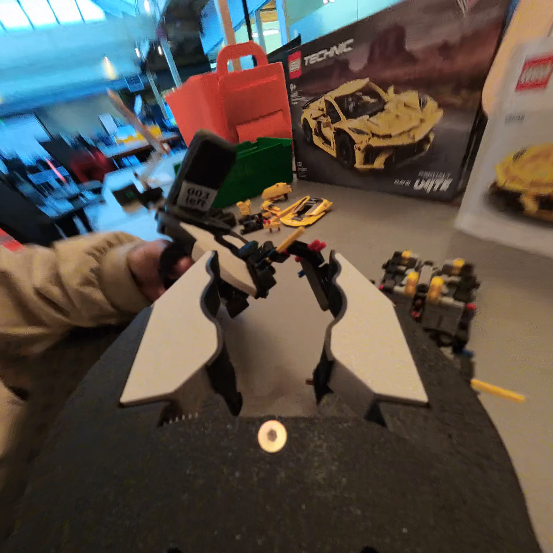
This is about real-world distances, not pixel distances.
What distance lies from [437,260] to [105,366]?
33.3 cm

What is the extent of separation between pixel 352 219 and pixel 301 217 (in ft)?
0.318

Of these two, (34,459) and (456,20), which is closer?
(34,459)

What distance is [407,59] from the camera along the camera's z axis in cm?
34.4

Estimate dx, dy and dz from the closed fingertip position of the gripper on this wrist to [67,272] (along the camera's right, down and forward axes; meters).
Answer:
(-0.223, 0.011, 0.096)

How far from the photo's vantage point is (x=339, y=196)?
0.503 m

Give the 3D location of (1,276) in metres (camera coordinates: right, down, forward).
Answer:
(-0.308, 0.000, 0.260)

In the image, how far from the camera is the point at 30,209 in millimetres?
1086

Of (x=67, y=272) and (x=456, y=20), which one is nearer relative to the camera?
(x=67, y=272)

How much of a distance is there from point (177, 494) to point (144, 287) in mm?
269

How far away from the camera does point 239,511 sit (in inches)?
1.57

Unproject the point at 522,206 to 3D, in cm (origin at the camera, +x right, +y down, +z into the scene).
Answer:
(27.2, -7.7, 25.7)

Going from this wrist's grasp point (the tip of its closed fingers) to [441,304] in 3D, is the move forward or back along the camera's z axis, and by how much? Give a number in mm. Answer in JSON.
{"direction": "forward", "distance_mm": 28}

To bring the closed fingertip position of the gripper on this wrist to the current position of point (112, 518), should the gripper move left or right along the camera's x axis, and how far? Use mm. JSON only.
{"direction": "left", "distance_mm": 27}

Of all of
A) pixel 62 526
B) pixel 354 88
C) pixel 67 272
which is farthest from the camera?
pixel 354 88

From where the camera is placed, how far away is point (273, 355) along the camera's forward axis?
22.9 cm

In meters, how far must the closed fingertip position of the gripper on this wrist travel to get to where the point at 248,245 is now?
0.037

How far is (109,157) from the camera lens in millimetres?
2596

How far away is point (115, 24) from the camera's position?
421.6 centimetres

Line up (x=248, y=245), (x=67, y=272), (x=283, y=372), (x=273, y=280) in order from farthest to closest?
(x=67, y=272)
(x=283, y=372)
(x=248, y=245)
(x=273, y=280)

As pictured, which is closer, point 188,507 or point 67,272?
point 188,507

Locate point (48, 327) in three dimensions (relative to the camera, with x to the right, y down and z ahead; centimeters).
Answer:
(-27.1, 6.1, 27.6)

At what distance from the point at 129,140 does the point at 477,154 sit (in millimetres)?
4001

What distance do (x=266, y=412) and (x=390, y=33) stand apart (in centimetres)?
52.7

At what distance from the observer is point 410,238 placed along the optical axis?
0.331 m

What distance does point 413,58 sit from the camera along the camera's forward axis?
33.8cm

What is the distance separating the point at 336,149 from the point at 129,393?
0.567m
